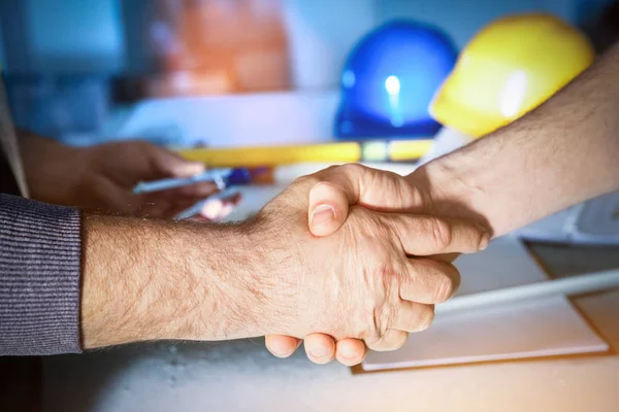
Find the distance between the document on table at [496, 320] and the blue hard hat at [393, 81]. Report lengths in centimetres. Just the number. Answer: 63.5
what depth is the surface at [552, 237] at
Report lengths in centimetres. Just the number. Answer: 131.1
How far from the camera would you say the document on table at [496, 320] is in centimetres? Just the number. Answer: 110.2
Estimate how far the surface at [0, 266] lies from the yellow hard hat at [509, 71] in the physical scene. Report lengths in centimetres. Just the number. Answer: 78.1
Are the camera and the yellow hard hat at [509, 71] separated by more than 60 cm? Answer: yes
